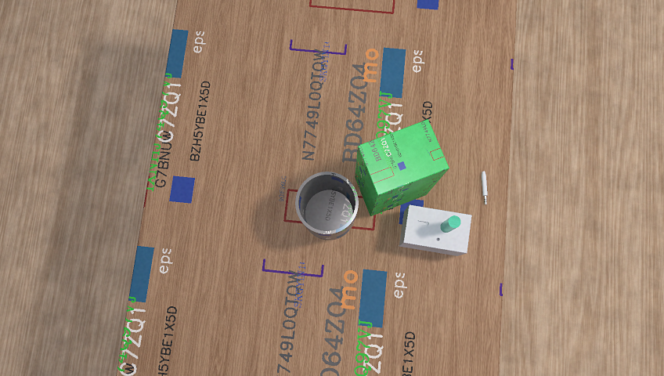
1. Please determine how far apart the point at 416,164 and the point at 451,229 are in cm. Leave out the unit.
13
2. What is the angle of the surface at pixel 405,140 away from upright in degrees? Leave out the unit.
90
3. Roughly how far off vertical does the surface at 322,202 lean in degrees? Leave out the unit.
90
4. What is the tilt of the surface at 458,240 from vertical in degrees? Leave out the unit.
90
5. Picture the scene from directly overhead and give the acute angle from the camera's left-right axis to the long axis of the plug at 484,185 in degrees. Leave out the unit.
89
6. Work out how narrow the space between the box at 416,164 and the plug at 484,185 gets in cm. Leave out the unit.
9
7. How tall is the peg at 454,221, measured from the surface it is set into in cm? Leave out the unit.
6
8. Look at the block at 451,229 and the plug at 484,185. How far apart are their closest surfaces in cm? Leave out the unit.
4
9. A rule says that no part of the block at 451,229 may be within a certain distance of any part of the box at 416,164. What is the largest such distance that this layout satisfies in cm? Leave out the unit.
1
